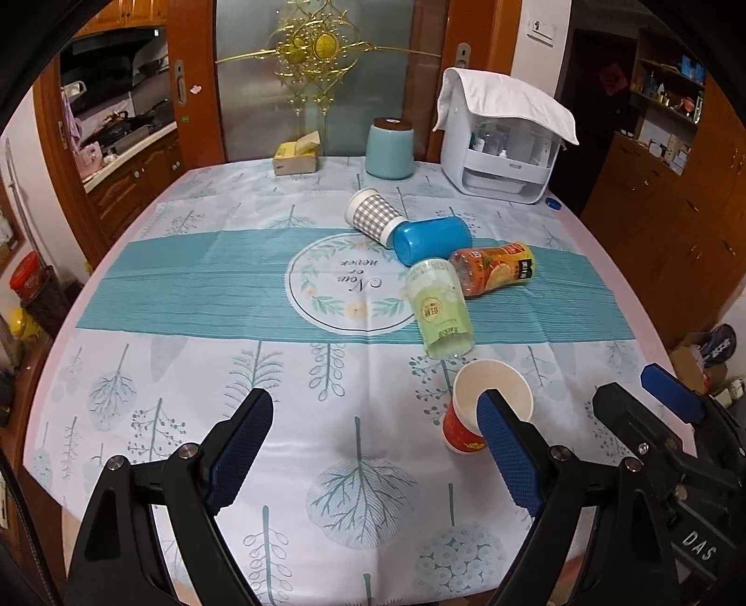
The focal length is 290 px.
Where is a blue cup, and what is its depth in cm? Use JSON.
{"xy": [418, 240], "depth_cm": 37.6}
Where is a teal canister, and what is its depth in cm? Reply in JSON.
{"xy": [390, 152], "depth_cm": 55.5}
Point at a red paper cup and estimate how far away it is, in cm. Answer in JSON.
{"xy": [480, 375], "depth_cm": 22.3}
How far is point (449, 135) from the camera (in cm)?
54.7
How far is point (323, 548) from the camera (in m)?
0.183
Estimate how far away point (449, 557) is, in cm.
17.9
